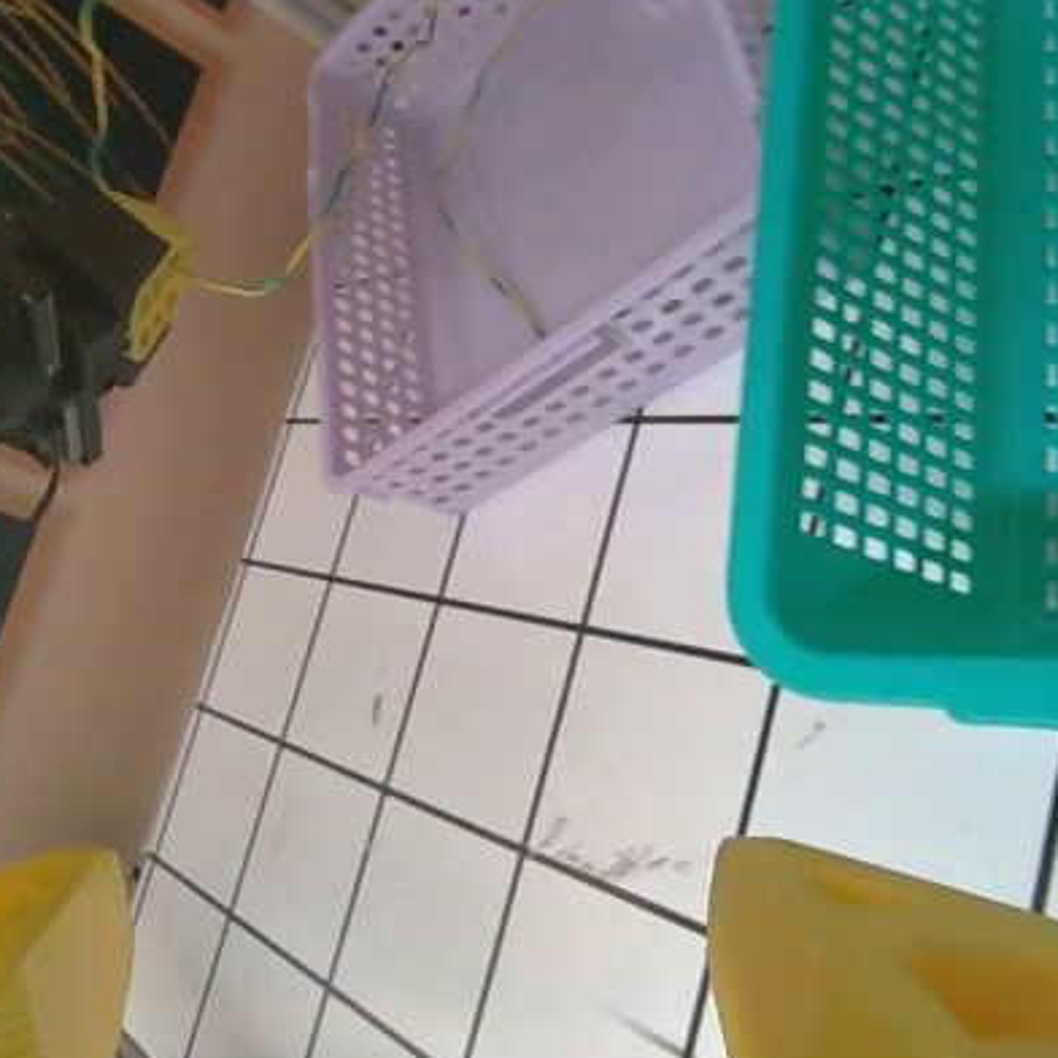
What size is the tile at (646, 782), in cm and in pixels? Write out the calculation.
Real size: about 9.4 cm
Edges: (619, 887), (680, 658)
Size in pixels = sqrt((680 - 619)^2 + (887 - 658)^2) = 237 px
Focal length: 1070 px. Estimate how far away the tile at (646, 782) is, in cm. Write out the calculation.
Distance from the camera = focal length * real size / size in pixels = 1070 * 9.4 / 237 = 42.4 cm
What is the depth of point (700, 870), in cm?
39.8
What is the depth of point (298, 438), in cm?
71.7
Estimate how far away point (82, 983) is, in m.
0.082
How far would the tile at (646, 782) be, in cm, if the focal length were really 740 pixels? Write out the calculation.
Distance from the camera = focal length * real size / size in pixels = 740 * 9.4 / 237 = 29.4 cm
